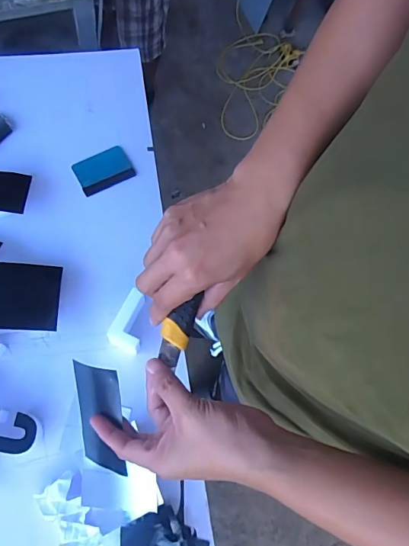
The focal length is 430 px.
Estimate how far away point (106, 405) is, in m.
0.428
